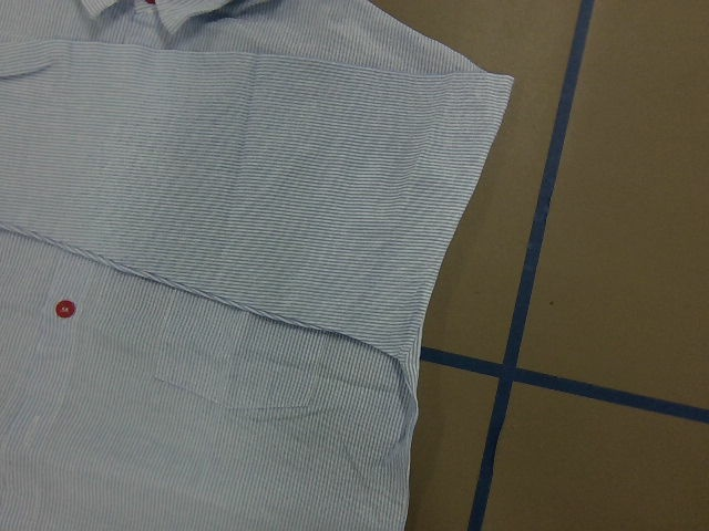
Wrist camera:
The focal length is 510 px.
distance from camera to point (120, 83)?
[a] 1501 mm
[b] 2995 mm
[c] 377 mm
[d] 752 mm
c

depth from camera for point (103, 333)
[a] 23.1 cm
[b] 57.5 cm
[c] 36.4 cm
c

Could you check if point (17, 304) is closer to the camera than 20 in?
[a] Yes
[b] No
a

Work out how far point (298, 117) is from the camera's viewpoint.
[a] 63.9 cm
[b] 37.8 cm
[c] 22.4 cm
b

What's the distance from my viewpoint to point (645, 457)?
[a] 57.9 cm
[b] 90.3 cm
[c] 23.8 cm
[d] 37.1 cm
d

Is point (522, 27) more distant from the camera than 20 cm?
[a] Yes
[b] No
a

